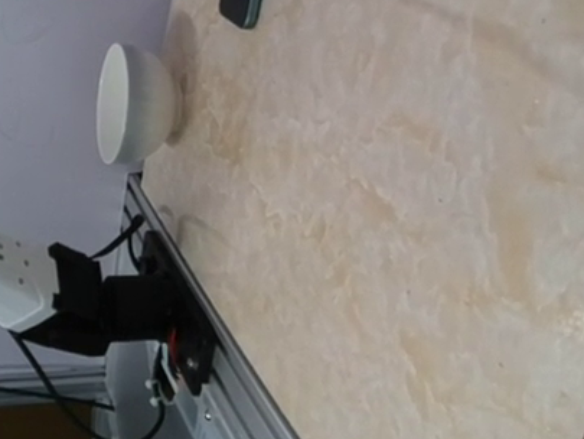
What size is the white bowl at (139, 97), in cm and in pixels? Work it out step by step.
True size: about 10.4 cm
Edges: (138, 49), (138, 161)
Size in pixels = 161 - 49 = 112 px
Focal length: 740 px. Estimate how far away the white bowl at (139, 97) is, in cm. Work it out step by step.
Depth = focal length * true size / size in pixels = 740 * 10.4 / 112 = 68.7 cm
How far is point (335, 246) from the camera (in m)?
0.454
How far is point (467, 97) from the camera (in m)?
0.357
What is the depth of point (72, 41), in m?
0.767
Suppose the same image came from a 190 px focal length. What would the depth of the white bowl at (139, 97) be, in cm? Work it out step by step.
Depth = focal length * true size / size in pixels = 190 * 10.4 / 112 = 17.6 cm
